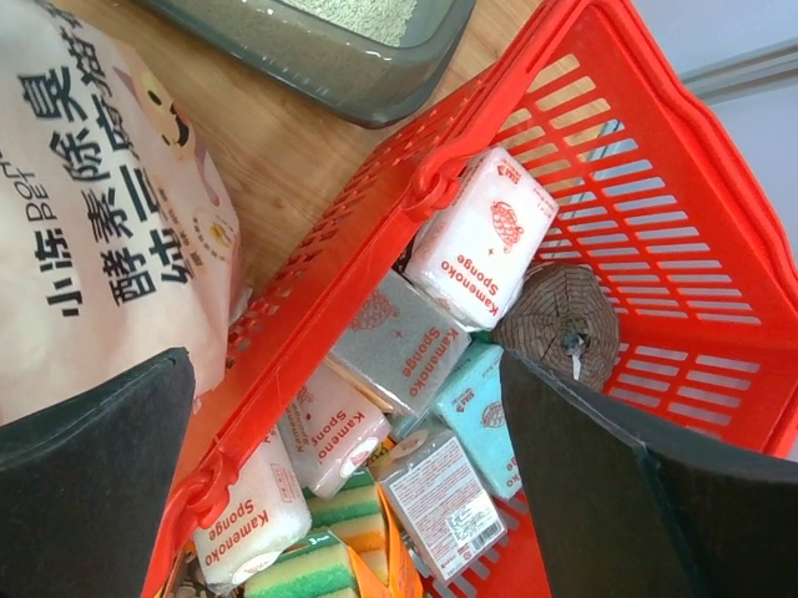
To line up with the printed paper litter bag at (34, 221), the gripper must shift left.
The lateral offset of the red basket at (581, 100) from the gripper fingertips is 0.142 m right.
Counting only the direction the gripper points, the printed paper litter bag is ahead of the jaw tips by 0.053 m.
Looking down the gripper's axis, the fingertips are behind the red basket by 0.208 m.
